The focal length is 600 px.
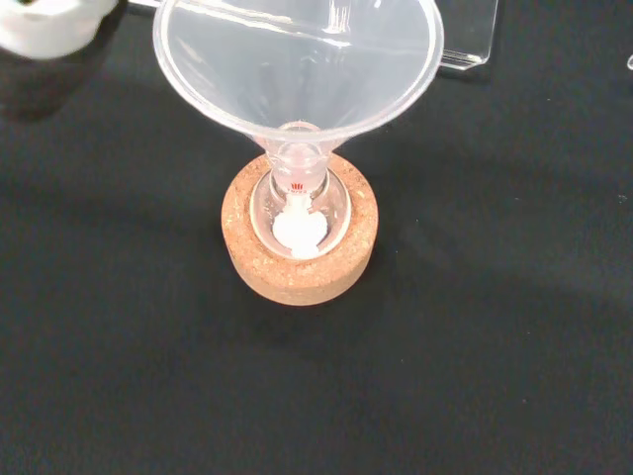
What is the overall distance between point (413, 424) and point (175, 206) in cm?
17.1

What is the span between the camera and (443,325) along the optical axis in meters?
0.314

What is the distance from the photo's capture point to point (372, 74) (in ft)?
0.698

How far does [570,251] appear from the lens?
0.332 metres

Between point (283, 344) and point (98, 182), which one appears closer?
point (283, 344)

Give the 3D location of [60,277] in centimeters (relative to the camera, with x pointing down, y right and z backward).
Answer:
(2.0, -13.5, -31.7)

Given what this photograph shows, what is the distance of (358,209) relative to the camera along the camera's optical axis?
30.8 centimetres

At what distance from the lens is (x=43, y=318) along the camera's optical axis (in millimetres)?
309

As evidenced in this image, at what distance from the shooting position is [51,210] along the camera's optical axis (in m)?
0.332

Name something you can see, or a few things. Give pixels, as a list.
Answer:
- small round-bottom glass flask (298,210)

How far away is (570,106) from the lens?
36.9cm

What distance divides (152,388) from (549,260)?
21.7 cm

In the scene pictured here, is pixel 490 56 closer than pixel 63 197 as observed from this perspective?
No

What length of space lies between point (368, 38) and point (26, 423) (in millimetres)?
235

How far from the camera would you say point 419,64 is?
0.629 ft

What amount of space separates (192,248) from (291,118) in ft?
0.385

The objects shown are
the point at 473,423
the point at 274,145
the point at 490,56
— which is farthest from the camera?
the point at 490,56

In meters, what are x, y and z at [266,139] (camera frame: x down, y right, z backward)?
(-0.030, -0.016, -0.181)
